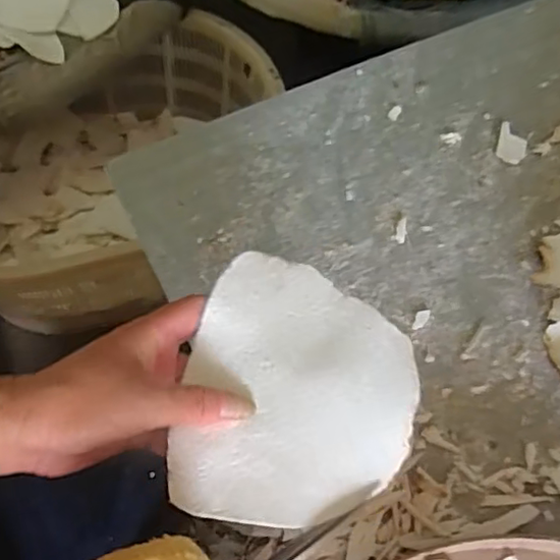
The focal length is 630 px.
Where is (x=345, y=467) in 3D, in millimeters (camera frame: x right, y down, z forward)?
(32, 98, 312)

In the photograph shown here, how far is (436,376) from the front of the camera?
1.393 ft

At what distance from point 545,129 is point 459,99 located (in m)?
0.071

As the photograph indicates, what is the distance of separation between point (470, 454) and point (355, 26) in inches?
29.12

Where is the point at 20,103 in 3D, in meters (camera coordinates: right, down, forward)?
(-0.356, -0.230, 0.882)

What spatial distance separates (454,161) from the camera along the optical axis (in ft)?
1.682

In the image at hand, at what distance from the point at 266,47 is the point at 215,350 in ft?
2.592

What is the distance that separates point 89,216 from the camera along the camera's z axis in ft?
3.218

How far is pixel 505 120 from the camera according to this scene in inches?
20.93

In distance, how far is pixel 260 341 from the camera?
1.116 ft

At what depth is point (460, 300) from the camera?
1.480 feet

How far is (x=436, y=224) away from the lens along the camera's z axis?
48.2 cm

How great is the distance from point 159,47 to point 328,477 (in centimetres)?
91.7

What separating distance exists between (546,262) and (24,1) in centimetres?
88.5

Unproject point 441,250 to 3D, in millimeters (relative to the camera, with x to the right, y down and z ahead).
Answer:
(115, -16, 471)

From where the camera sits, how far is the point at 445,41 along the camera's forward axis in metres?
0.581

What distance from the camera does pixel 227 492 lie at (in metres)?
0.306
